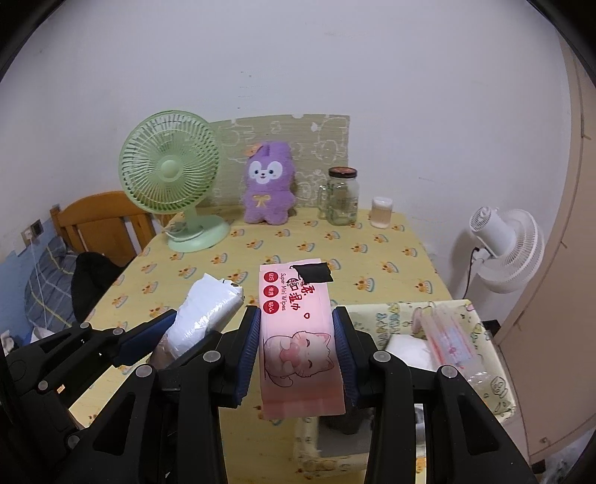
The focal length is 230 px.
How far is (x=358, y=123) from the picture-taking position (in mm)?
533

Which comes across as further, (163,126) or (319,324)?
(163,126)

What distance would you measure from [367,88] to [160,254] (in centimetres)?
68.7

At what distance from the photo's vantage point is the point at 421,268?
423mm

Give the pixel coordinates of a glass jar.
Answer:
(341, 199)

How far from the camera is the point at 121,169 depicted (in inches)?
12.81

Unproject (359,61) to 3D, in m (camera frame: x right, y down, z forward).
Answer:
(0.167, -0.510, 0.429)

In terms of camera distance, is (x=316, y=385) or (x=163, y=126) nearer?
(x=316, y=385)

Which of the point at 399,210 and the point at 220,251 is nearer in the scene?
the point at 220,251

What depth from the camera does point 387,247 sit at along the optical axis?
19.29 inches

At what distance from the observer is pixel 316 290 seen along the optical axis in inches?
4.99

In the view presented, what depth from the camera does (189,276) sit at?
429 millimetres

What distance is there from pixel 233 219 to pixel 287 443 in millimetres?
567

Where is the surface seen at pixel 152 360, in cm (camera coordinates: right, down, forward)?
(-8.8, 6.4, 11.0)

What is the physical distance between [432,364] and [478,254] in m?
0.576

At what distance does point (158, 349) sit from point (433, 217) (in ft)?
2.591

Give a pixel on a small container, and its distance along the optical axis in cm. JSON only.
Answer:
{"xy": [381, 212], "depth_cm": 54.6}

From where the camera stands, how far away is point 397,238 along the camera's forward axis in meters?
0.522

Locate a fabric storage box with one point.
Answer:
(495, 387)

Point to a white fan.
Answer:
[508, 253]

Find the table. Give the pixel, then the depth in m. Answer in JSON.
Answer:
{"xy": [380, 257], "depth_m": 0.459}

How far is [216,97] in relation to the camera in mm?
507

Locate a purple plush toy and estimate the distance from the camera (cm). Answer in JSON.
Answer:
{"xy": [269, 184], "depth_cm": 55.1}
